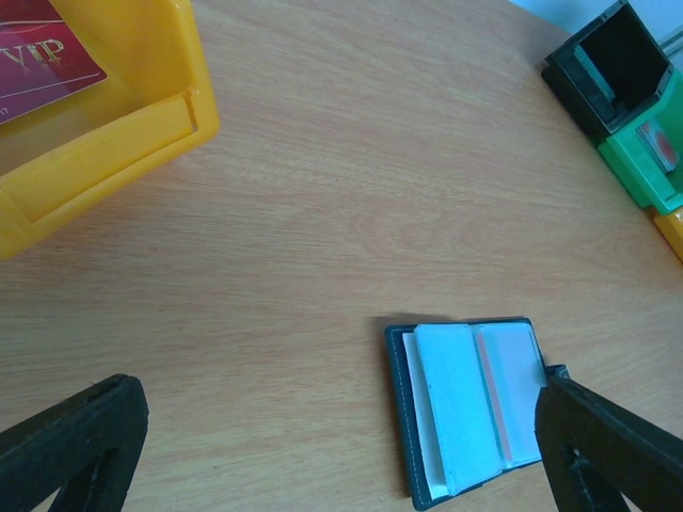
camera-nearest of the point at x=447, y=486 and the point at x=628, y=157: The point at x=447, y=486.
nearer the camera, the point at x=163, y=385 or the point at x=533, y=472: The point at x=163, y=385.
farther one between the point at x=51, y=205 and the point at x=509, y=25: The point at x=509, y=25.
line length the point at x=51, y=205 to the point at x=447, y=486: 9 in.
true distance the point at x=509, y=25 to the point at x=628, y=157: 9 in.
